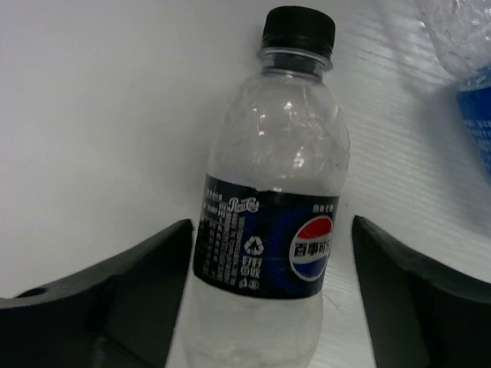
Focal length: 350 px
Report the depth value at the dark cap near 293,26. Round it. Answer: It's roughly 5 in from the lens.
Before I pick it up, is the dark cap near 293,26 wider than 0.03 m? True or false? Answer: False
